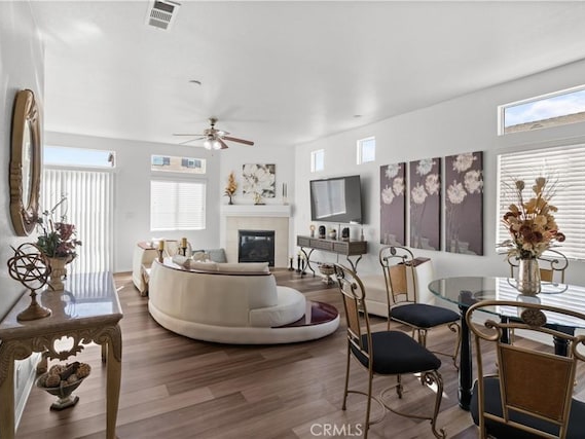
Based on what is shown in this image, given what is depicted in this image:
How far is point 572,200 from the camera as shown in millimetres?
3280

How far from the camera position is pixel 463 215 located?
13.6 ft

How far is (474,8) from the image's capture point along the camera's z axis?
245cm

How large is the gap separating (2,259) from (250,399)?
5.78 ft

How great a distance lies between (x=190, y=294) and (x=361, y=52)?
2.93 metres

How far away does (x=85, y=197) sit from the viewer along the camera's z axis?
6527 millimetres

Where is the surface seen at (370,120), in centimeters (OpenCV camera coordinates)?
(130, -164, 544)

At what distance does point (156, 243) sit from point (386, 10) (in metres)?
4.89

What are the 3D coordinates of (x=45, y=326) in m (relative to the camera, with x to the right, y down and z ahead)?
(-1.23, 0.53, 1.65)

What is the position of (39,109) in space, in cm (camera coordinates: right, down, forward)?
(-218, -95, 285)

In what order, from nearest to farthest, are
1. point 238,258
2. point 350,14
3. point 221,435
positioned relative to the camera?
point 221,435
point 350,14
point 238,258

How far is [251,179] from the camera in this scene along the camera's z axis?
7888 mm

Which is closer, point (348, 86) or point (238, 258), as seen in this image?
point (348, 86)

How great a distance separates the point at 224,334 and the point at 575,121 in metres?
4.09

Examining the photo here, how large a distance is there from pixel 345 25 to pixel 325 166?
4.11 metres

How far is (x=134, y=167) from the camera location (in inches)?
277

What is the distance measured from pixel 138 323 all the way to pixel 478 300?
11.7 ft

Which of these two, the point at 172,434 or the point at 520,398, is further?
the point at 172,434

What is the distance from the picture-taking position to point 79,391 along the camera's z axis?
248 cm

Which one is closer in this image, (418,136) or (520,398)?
(520,398)

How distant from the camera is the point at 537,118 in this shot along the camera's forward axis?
3.57 m

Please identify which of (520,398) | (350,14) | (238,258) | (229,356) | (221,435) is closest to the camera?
(520,398)

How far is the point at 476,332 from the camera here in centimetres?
133
